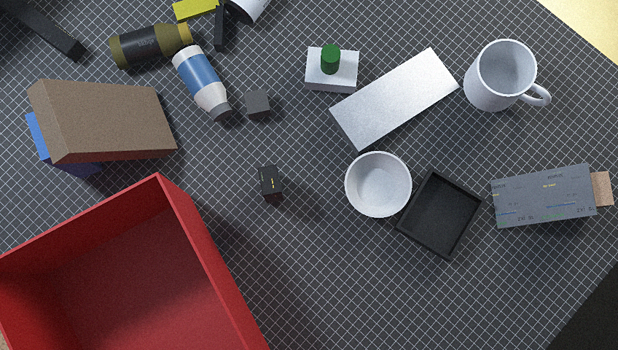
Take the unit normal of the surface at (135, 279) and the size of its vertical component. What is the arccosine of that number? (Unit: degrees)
0
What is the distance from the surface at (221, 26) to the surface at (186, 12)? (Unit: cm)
7
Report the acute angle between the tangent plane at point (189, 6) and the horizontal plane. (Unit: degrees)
0
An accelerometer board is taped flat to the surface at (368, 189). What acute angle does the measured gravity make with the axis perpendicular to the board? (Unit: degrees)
0
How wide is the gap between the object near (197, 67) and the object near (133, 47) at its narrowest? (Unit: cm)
1
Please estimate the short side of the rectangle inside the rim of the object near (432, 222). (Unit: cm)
8
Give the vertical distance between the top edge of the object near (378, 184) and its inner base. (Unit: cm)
3
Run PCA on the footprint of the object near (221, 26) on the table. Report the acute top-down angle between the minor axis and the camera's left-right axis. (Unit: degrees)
4
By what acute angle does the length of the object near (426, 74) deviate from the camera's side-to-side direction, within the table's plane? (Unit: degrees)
34
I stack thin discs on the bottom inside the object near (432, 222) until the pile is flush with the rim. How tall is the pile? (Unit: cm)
2
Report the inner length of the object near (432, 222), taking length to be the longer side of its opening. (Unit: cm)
9
